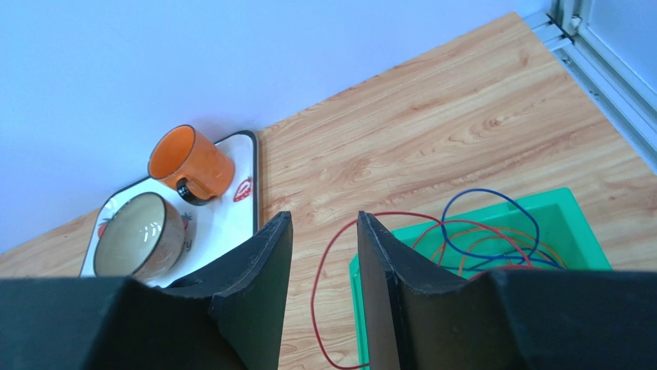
The cup narrower than 10 cm?
yes
With respect to the cup located at <190, 166>, what is the relative position of the bowl located at <142, 239> along the camera's left/right, up/down and forward/back axes? In centimetres, please.
left: 9.2, down: 10.4 and forward: 5.0
Picture-wise, is the cup up or down from the strawberry-print tray located at <222, 222>?
up
